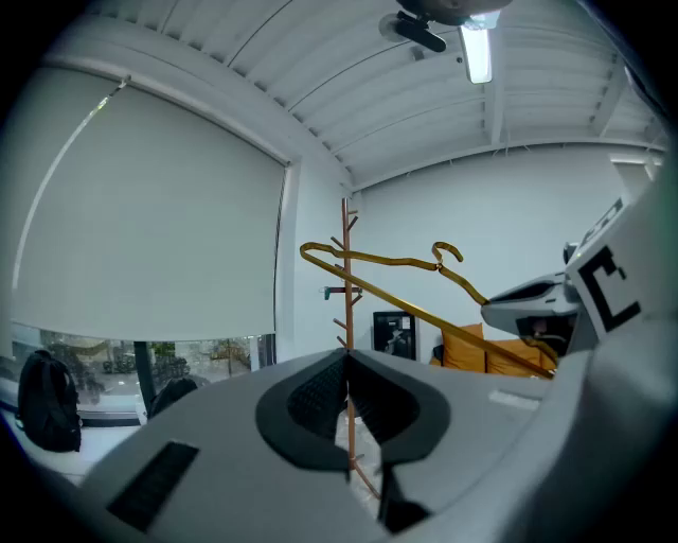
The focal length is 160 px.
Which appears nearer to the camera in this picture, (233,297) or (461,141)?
(233,297)

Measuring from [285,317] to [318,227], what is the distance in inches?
34.33

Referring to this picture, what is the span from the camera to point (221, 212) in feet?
3.105

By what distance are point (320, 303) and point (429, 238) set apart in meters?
1.360

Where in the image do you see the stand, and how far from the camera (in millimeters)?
(349, 307), 763 millimeters

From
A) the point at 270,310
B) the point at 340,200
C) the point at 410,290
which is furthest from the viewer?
the point at 340,200

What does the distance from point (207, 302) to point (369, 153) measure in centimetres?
226.8

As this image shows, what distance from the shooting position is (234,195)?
1033mm

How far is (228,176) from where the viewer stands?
98.5 cm

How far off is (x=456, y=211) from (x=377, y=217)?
3.149 ft

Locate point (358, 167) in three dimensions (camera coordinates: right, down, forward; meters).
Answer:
(0.238, -1.446, 1.984)

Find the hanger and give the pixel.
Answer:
[424,313]

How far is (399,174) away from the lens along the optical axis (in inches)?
73.10

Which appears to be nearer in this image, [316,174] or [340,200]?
[316,174]

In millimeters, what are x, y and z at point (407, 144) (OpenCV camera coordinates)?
(796, -1530, 1555)

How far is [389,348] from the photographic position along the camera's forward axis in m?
1.348

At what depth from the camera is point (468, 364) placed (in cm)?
108.3

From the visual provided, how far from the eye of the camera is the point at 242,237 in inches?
42.07

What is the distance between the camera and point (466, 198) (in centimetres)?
142.5
